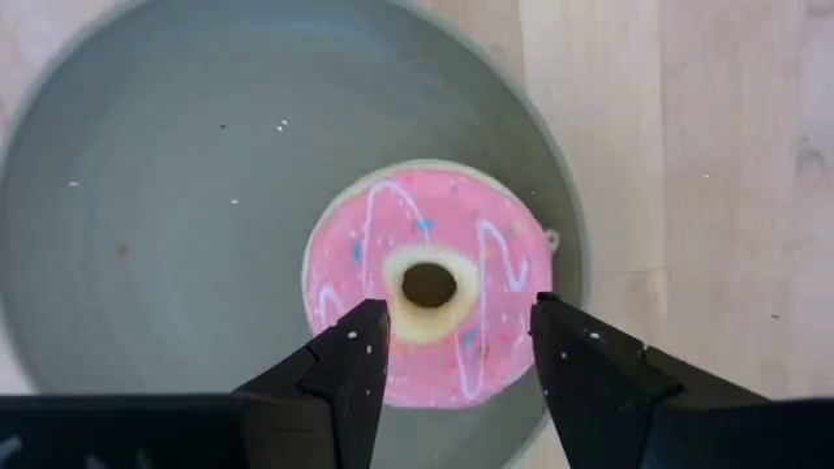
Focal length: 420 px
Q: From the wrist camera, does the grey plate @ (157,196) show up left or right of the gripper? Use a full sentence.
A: The side of the gripper that the grey plate @ (157,196) is on is the left.
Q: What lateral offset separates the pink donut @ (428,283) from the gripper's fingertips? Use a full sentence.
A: To line the gripper up with the pink donut @ (428,283), it needs to move 0.007 m left.
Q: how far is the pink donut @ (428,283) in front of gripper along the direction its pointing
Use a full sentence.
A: For the fingertips to be even with the pink donut @ (428,283), the arm must advance 0.024 m.
